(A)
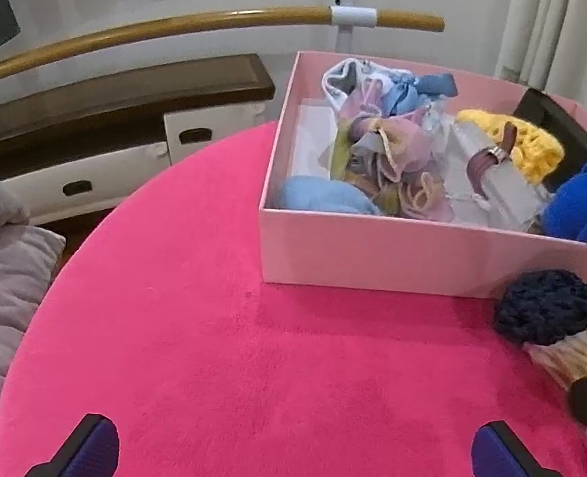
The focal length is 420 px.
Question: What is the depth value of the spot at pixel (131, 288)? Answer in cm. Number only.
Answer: 22.5

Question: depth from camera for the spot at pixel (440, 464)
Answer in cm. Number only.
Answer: 15.3

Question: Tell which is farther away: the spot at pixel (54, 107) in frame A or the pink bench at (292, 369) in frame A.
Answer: spot at pixel (54, 107) in frame A

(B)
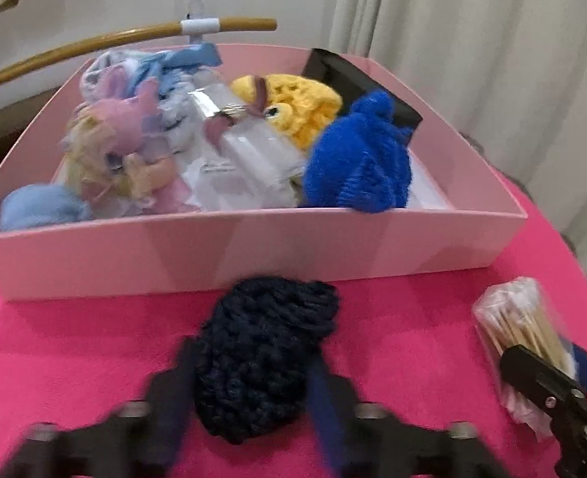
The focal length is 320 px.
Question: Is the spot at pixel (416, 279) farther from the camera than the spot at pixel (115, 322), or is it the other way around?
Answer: spot at pixel (416, 279)

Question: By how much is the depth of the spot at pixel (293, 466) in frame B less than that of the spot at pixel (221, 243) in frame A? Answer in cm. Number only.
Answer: 16.3

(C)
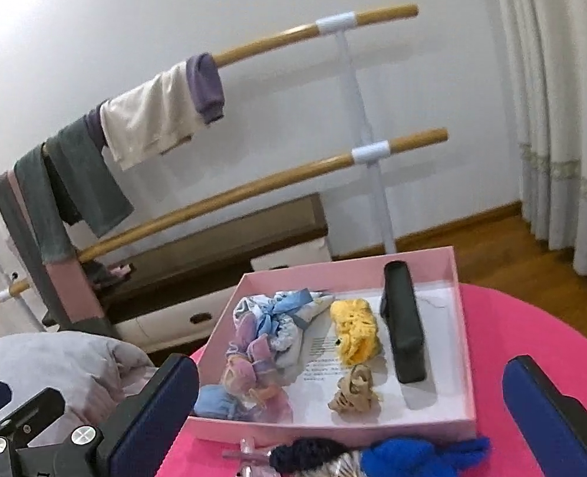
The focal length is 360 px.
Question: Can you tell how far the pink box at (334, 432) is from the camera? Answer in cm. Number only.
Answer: 26.7

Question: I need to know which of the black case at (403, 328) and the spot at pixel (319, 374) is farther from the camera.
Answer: spot at pixel (319, 374)

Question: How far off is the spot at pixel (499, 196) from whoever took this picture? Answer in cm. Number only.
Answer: 170.2

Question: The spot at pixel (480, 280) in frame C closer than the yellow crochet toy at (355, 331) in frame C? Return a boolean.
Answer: false

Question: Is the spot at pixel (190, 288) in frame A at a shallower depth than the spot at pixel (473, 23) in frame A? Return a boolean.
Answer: true

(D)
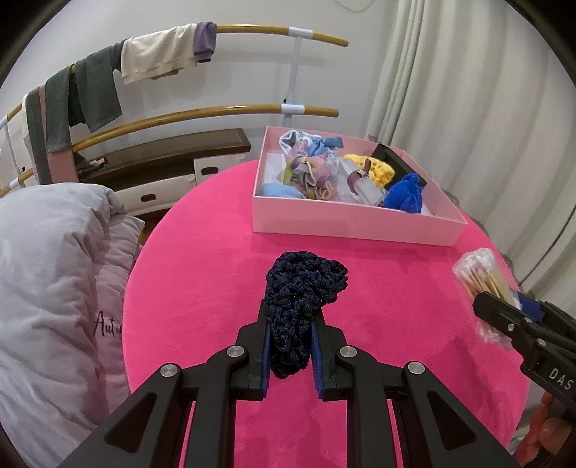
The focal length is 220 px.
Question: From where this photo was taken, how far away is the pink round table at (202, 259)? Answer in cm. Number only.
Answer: 22.3

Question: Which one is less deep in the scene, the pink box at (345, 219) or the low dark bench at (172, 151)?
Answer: pink box

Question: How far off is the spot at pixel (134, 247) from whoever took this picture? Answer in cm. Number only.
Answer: 50.6

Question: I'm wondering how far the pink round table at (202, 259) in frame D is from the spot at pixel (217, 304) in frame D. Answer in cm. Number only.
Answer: 5.6

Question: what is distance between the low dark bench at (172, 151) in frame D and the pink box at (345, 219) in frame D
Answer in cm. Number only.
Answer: 117.4

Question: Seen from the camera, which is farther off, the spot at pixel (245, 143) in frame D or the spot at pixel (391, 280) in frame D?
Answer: spot at pixel (245, 143) in frame D

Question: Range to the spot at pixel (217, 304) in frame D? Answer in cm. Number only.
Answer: 19.2

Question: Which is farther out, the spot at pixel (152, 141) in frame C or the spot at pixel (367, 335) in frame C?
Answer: spot at pixel (152, 141) in frame C

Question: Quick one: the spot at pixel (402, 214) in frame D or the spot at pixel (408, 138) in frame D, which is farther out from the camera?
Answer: spot at pixel (408, 138) in frame D

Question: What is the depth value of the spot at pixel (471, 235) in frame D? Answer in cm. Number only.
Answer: 31.5

